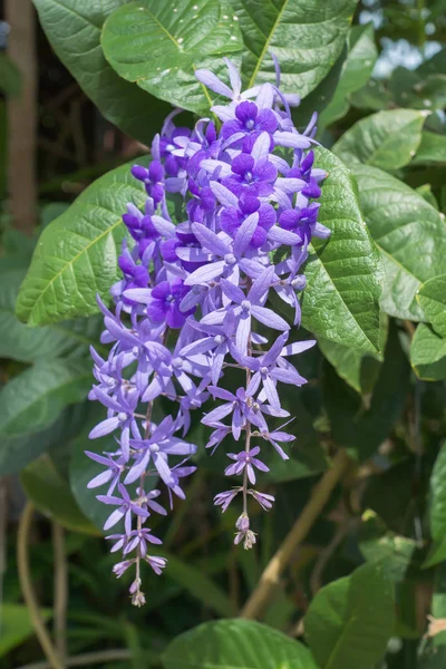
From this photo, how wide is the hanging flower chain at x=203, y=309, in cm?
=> 9.2 cm
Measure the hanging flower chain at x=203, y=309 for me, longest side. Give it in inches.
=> 9.5 in
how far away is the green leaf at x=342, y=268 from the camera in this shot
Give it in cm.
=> 47.8 cm
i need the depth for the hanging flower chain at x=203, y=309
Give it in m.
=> 0.458 m
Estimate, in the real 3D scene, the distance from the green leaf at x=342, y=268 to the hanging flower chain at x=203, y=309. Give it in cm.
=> 7.0 cm
